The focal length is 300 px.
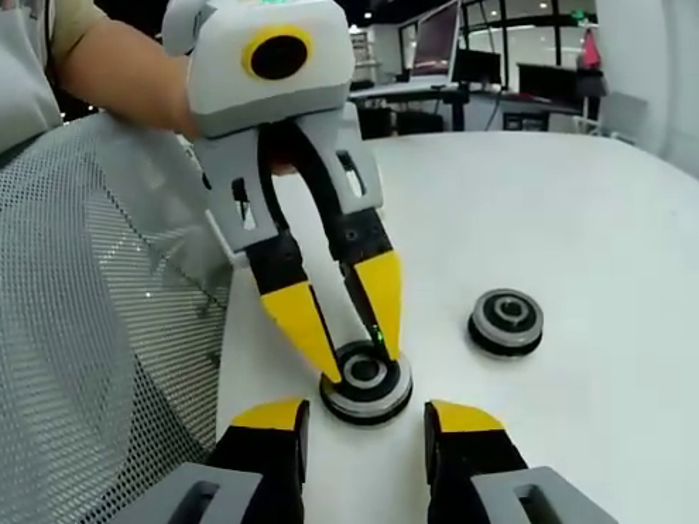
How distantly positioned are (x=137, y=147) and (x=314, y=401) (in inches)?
11.29

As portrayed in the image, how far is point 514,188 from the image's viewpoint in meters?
0.32

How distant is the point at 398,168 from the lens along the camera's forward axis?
405 millimetres

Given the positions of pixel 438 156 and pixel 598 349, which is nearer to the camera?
pixel 598 349

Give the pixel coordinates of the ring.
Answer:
(366, 408)

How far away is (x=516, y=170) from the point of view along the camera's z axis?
376 mm

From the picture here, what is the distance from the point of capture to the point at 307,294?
0.12m

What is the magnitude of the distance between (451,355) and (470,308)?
0.04 m

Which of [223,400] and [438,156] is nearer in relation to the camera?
[223,400]

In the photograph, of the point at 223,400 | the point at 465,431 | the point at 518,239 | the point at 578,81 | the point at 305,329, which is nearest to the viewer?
the point at 465,431

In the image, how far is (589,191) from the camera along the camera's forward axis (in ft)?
1.00

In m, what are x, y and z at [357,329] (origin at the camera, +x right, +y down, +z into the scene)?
(0.005, 0.041, 0.176)

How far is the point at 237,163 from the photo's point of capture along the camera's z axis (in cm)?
12.5

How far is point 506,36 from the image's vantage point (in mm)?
2382

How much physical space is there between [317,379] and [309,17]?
0.553 ft

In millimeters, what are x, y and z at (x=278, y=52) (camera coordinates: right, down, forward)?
(-28, -80, 92)

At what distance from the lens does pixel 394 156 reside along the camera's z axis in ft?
1.51

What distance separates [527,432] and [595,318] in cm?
10.2
